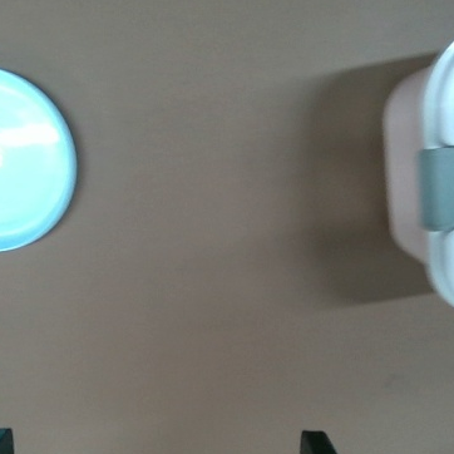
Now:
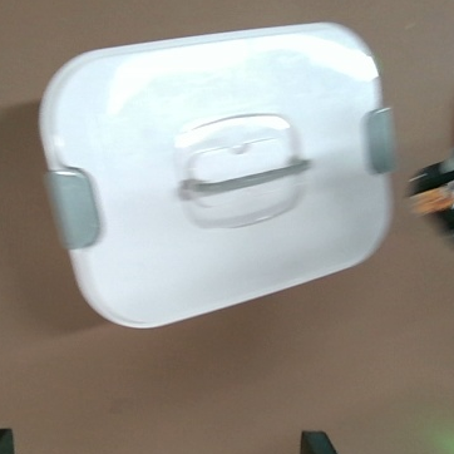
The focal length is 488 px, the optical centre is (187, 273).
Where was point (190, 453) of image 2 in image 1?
[453, 439]
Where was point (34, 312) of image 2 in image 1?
[329, 280]
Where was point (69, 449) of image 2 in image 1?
[338, 414]
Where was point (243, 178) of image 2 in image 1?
out of view
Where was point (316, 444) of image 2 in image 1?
on the gripper
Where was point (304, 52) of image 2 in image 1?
out of view
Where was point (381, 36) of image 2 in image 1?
out of view
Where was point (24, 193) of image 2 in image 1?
[339, 161]
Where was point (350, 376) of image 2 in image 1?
out of view
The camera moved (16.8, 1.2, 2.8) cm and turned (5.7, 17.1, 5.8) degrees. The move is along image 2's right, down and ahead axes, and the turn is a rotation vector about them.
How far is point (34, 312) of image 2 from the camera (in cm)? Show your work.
Match in image 1: (329, 280)
Lens distortion: small
Corrected for the turn = (329, 280) rotated by (-5.7, -17.1, -5.8) degrees = (182, 321)
Parallax in x = 182 − 34 = 148 px
Pixels from centre = 182 − 187 = -5 px
Depth = (focal length × move right − pixels from centre × move ahead) ÷ parallax = (488 × 16.8 − (-5) × 2.8) ÷ 148 = (8198.4 − (-14)) ÷ 148 = 8212.4 ÷ 148 = 55.5 cm
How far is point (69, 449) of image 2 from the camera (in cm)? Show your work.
Match in image 1: (338, 414)
Lens distortion: small
Corrected for the turn = (338, 414) rotated by (-5.7, -17.1, -5.8) degrees = (206, 451)
Parallax in x = 206 − 69 = 137 px
Pixels from centre = 206 − 187 = 19 px
Depth = (focal length × move right − pixels from centre × move ahead) ÷ parallax = (488 × 16.8 − 19 × 2.8) ÷ 137 = (8198.4 − 53.2) ÷ 137 = 8145.2 ÷ 137 = 59.5 cm
